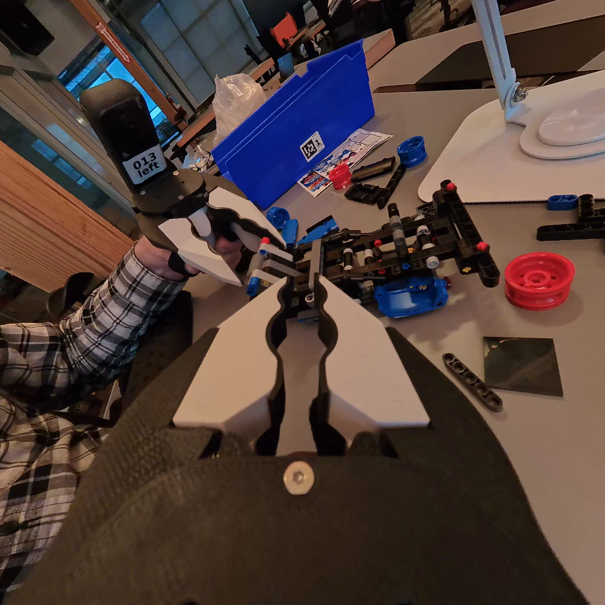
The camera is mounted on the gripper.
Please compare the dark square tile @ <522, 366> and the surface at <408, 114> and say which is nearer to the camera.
The dark square tile @ <522, 366>

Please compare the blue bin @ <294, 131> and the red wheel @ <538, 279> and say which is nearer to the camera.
The red wheel

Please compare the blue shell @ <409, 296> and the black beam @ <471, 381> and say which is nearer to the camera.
The black beam

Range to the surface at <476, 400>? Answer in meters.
0.147m

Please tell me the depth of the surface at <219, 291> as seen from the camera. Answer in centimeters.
39.3cm

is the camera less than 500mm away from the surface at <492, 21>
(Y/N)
Y

